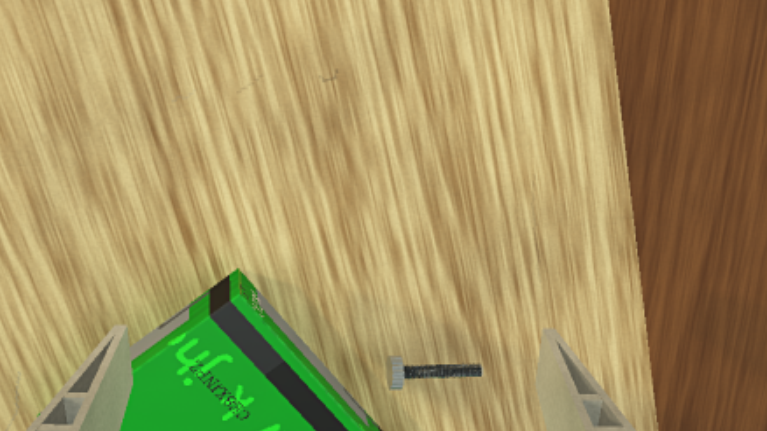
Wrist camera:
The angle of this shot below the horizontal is 65°.
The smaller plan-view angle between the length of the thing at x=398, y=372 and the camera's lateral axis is 5°.
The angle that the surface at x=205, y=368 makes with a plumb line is 90°.
